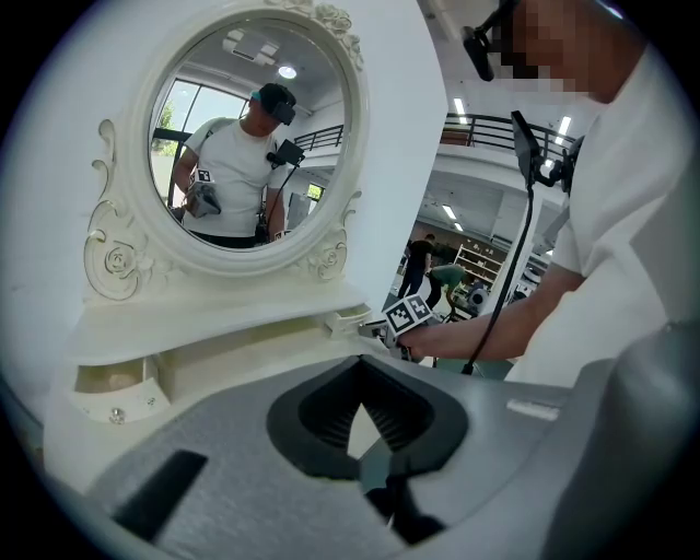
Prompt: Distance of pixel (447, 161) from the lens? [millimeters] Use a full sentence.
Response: Relative to the camera, pixel (447, 161) sits at a depth of 2548mm.

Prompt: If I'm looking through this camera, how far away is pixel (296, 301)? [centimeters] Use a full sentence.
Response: The depth of pixel (296, 301) is 43.8cm.

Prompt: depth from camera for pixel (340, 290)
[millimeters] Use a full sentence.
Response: Measured from the camera, pixel (340, 290) is 603mm away.

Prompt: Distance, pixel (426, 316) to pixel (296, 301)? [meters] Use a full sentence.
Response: The distance separating pixel (426, 316) and pixel (296, 301) is roughly 0.330m.

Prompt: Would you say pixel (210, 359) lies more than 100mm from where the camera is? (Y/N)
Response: Y

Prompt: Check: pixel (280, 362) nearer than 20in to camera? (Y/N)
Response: Y

